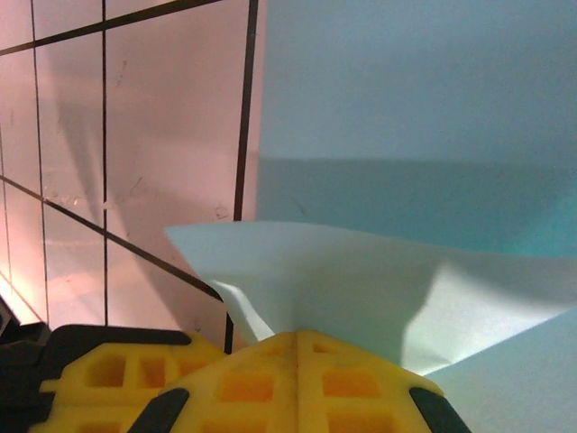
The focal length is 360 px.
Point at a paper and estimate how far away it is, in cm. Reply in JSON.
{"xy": [421, 306], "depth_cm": 7.9}
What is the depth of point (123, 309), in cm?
18.2
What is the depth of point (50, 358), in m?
0.10
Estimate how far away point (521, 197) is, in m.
0.07
